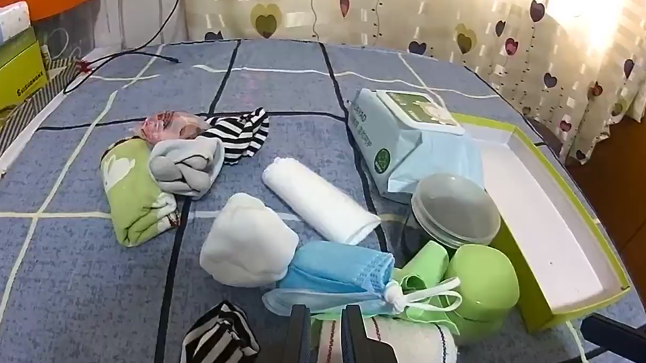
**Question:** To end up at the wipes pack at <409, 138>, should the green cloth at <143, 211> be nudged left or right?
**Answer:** right

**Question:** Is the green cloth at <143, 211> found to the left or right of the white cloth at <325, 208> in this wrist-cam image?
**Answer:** left

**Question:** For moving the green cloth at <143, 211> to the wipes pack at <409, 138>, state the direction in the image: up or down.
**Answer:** up

